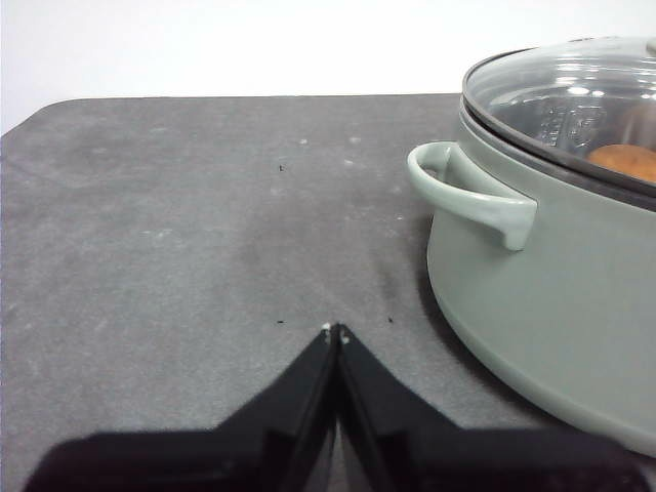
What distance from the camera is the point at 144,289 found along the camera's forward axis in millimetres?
333

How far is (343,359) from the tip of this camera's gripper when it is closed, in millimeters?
26

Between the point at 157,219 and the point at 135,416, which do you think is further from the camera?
the point at 157,219

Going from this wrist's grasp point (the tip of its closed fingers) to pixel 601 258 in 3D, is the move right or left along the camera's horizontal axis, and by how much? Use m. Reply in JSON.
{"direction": "right", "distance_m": 0.103}

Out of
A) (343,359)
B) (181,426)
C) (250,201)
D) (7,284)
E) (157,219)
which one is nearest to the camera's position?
(343,359)

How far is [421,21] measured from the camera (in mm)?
687

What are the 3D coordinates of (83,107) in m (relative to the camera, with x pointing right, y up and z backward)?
(-0.362, 0.201, -0.673)

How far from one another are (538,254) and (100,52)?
0.702 m

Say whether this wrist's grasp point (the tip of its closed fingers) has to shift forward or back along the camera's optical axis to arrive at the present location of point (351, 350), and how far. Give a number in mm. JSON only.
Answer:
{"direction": "back", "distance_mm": 21}

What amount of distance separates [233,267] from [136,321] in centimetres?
7.9

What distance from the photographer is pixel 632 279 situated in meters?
0.176

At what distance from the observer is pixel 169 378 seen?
267 millimetres

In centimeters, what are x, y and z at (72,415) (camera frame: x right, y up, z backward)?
(-13.9, -8.9, -24.6)

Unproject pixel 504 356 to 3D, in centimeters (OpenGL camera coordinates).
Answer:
(8.4, -5.4, -23.2)

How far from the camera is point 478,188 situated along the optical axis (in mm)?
219

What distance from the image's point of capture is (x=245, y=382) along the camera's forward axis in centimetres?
26.5

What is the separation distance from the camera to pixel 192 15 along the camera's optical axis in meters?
0.661

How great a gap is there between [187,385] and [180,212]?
0.202m

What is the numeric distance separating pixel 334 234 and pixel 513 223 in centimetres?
21.3

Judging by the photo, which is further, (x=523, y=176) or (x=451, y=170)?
(x=451, y=170)

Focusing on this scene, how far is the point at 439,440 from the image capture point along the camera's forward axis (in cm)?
5.5

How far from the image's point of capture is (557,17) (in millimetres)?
700

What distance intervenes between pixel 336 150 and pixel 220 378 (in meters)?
0.346

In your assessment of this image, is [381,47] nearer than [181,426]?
No

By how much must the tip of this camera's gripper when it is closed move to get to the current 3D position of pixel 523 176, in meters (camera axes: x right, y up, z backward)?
(0.080, 0.057, -0.065)

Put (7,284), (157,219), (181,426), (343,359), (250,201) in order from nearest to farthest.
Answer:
(343,359) → (181,426) → (7,284) → (157,219) → (250,201)

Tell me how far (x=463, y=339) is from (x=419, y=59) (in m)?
0.571
